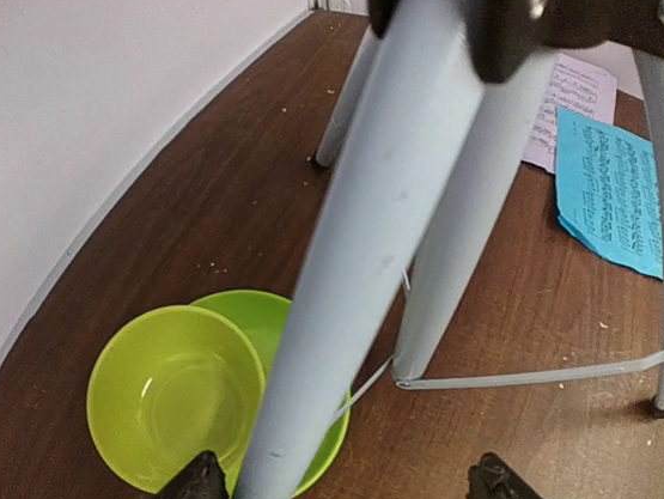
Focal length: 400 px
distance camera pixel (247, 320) 27.9 cm
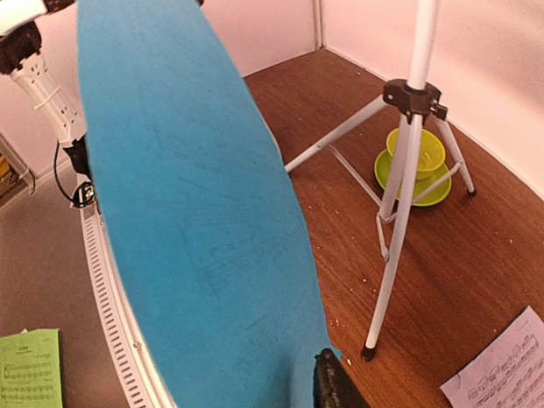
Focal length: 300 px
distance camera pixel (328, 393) 6.5 cm
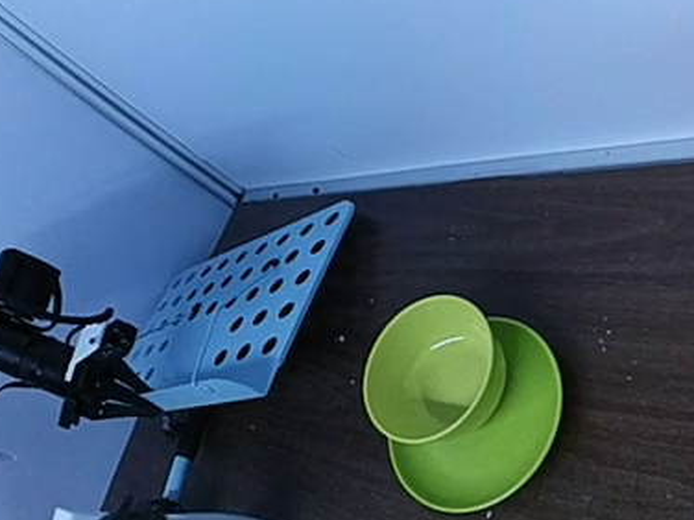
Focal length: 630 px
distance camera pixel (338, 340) 61.7 cm
